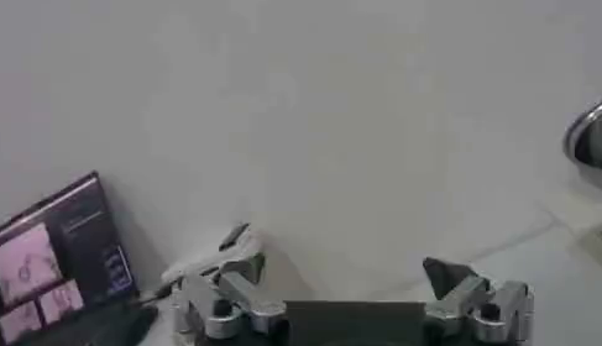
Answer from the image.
How far from the camera would you say the spot at (540, 344) is?
1. 17.9 inches
2. 10.4 inches
3. 6.0 inches
1. 17.9 inches
Distance, the lit screen at (50, 262) to the spot at (127, 312)?
1. 66.8 inches
2. 14.2 inches
3. 30.8 inches
2. 14.2 inches
What's the camera's distance to the lit screen at (50, 262)?
1. 34.1 inches
2. 51.6 inches
3. 78.1 inches
4. 118.2 inches
1. 34.1 inches
